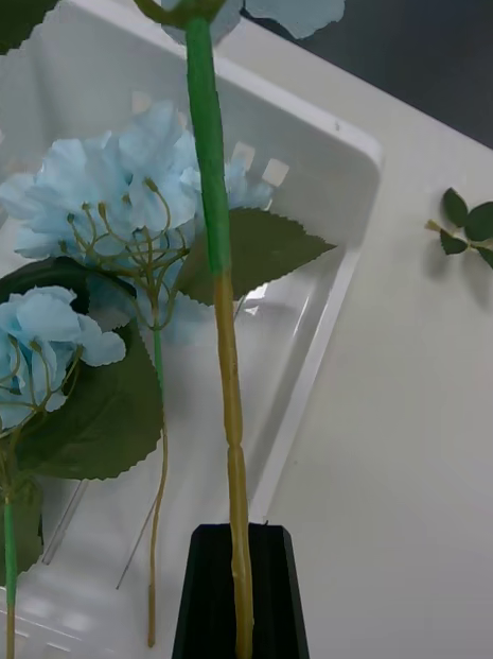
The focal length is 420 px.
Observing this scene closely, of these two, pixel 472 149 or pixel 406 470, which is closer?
pixel 406 470

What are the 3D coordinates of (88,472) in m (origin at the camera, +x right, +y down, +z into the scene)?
(-0.090, 0.081, 0.234)

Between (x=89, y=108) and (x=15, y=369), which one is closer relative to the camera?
(x=15, y=369)

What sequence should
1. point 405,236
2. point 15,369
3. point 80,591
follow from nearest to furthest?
point 15,369 → point 80,591 → point 405,236

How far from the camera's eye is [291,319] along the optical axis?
0.335 metres

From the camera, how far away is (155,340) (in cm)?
29.3

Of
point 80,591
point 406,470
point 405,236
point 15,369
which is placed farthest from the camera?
point 405,236

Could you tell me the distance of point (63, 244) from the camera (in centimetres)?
26.1

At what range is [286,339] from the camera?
1.084 ft

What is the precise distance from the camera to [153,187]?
210 mm

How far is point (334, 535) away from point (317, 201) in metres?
0.249

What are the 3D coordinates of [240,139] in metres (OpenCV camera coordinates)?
(-0.004, -0.123, 0.268)

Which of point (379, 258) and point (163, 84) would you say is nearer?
point (163, 84)

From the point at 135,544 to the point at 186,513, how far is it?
0.038 metres

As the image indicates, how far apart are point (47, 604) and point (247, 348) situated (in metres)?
0.211

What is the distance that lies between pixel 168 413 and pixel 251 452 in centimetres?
6.8

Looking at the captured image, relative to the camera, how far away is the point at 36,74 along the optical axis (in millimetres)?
264

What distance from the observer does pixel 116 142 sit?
208mm

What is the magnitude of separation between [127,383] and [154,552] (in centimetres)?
11.5

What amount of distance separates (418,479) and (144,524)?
21.7cm

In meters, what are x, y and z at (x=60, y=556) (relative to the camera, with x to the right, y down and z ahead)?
(-0.119, 0.146, 0.264)

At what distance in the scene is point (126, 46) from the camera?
234 millimetres

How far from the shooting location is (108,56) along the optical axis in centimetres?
24.2
